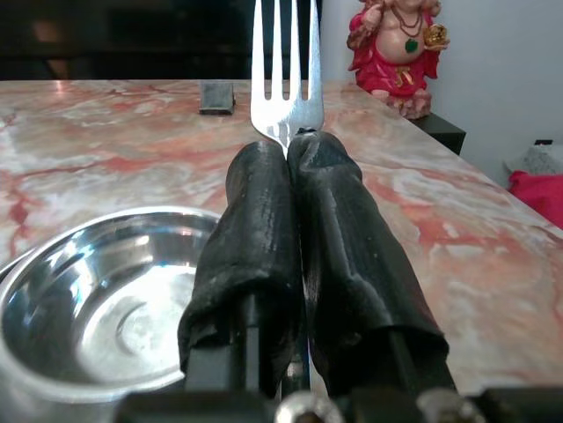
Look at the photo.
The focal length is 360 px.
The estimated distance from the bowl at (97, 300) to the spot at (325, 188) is 8.4 in.
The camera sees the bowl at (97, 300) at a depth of 9.1 in.
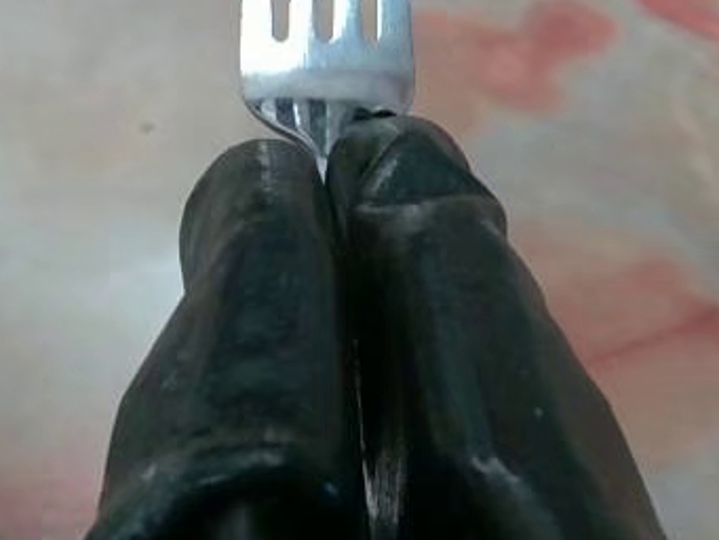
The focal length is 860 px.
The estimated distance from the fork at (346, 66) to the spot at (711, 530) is 3.3 in.
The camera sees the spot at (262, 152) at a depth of 3.9 in.
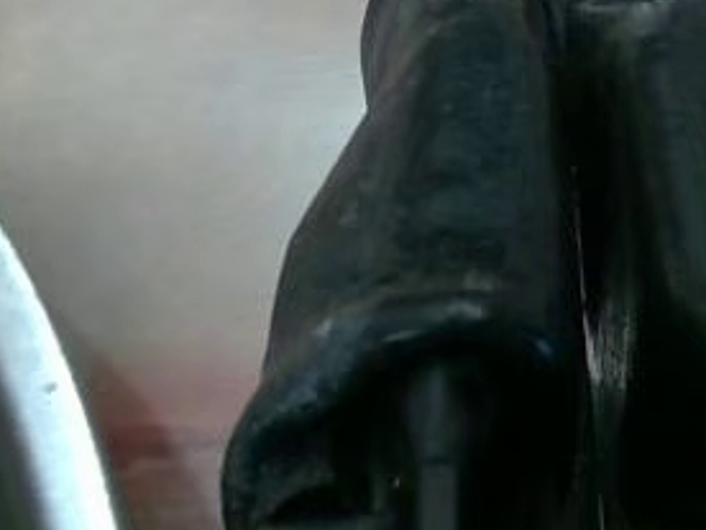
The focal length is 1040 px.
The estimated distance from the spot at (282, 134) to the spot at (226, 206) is 0.5 in.
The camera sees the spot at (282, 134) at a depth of 5.2 in.
